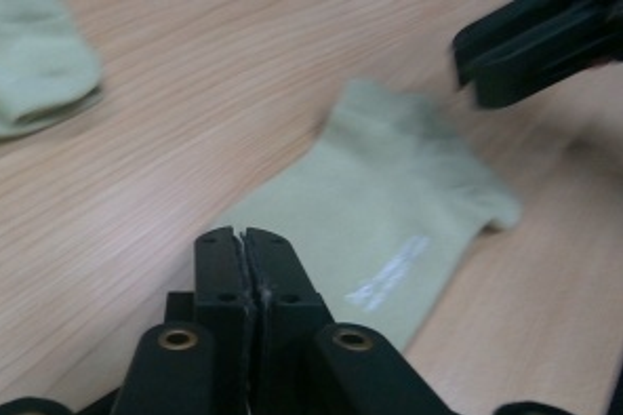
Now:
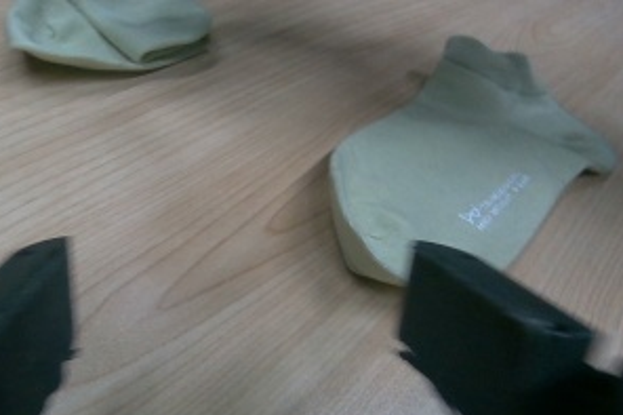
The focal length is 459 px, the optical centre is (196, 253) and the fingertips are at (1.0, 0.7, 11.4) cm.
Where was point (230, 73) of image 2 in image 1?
[123, 130]
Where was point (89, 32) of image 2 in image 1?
out of view
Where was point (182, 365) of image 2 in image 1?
out of view
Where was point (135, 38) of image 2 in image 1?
[10, 98]
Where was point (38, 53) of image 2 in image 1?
out of view
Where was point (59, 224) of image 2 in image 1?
out of view
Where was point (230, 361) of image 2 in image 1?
out of view
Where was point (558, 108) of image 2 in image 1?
[467, 153]
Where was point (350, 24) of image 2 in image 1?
[267, 60]
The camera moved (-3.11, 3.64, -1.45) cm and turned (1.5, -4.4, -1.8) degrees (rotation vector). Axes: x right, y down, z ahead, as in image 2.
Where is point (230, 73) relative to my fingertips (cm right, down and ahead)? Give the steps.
Same point in image 1: (123, 130)
Lens distortion: small
Without the rotation = (123, 130) rotated by (-1.5, 4.4, 1.8) degrees = (163, 142)
Parallax in y = 142 − 73 = 69 px
Pixels from centre = 142 − 253 = -111 px
Depth = (focal length × move down − pixels from centre × move ahead) ÷ parallax = (459 × 3.64 − (-111) × (-1.45)) ÷ 69 = (1670.76 − 160.95) ÷ 69 = 1509.81 ÷ 69 = 21.9 cm
Right of the camera = (x − centre x) × depth ÷ focal length = (230 − 196) × 21.9 ÷ 459 = 1.6 cm
Down from the camera = (y − centre y) × depth ÷ focal length = (73 − 253) × 21.9 ÷ 459 = -8.6 cm
From the fingertips = (right, down, depth) − fingertips = (1.6, -8.6, 21.9) − (1.0, 0.7, 11.4) = (0.6, -9.3, 10.5) cm
Is that point where the fingertips would close? no
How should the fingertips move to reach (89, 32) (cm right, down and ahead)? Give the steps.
Same point in image 1: out of view, so can't triangulate
Depth ≈ 20.6 cm
Right of the camera = (x − centre x) × depth ÷ focal length = (89 − 196) × 20.6 ÷ 459 = -4.8 cm
Down from the camera = (y − centre y) × depth ÷ focal length = (32 − 253) × 20.6 ÷ 459 = -9.9 cm
From the fingertips = (right, down, depth) − fingertips = (-4.8, -9.9, 20.6) − (1.0, 0.7, 11.4) = (-5.8, -10.6, 9.2) cm
Is that point where the fingertips would close? no
